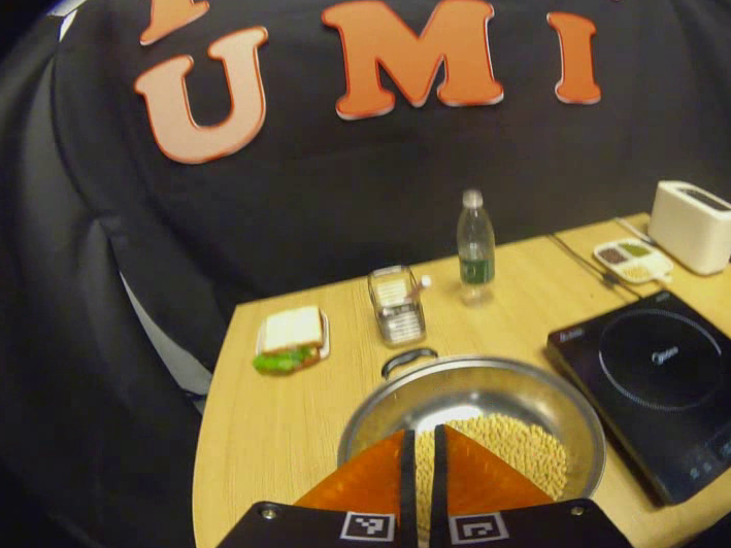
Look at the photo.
Out of the spot at (260, 235) and the spot at (483, 459), closest to the camera is the spot at (483, 459).
Judging by eye, the spot at (450, 178) is 26 inches from the camera.
Seen from the camera, the spot at (596, 114) lies further off than the spot at (512, 402) by about 9 inches.
